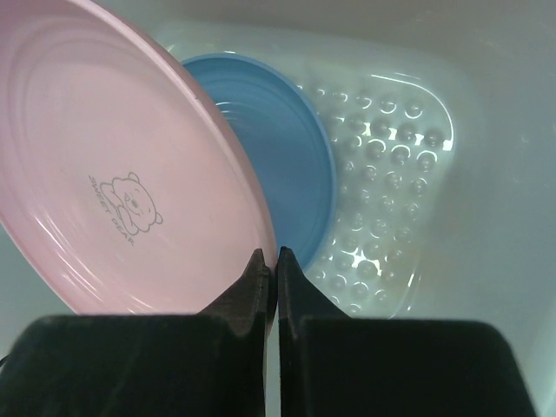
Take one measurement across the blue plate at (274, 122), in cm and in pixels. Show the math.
Physical size ≈ 15.0 cm
Opposite edges: (231, 54), (326, 233)
Apparent size = √((326 − 231)² + (233 − 54)²) = 203 px
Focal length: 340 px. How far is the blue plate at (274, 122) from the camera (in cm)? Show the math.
Distance = focal length × physical size ÷ apparent size = 340 × 15.0 ÷ 203 = 25.1 cm
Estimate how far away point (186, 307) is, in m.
0.192
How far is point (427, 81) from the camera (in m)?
0.228
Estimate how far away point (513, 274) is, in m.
0.232
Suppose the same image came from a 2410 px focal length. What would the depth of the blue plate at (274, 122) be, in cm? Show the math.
Distance = focal length × physical size ÷ apparent size = 2410 × 15.0 ÷ 203 = 178.1 cm
